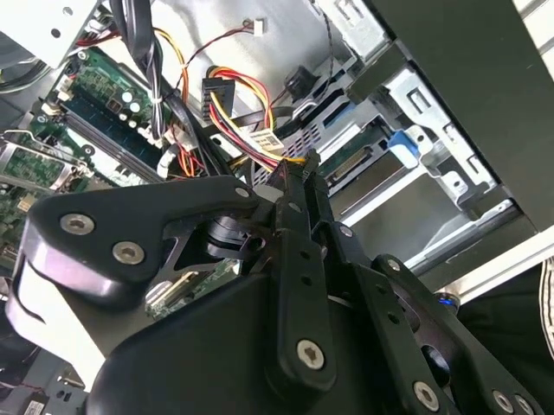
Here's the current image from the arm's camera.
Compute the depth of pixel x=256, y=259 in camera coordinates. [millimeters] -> 110 millimeters.
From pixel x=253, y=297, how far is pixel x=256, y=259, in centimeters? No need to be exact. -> 3 centimeters.
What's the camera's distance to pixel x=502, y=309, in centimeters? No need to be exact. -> 70 centimeters.
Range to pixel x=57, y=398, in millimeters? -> 320 millimeters.
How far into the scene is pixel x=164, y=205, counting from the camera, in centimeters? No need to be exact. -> 9 centimeters.
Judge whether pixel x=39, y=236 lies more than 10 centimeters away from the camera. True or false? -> False.
